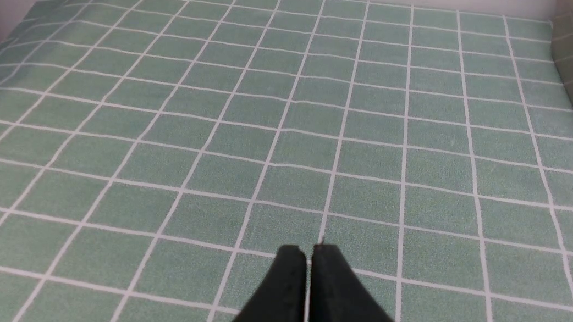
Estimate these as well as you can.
What's the range from the camera to point [315, 118] in millimetres? No need to be exact. Just the number.
=> 383
Which has the larger distance to the camera, point [387, 86] or point [252, 289]?
=> point [387, 86]
Distance from point [365, 75] to point [11, 132] in millimetres? No need to be exact. Just the number.
=> 279
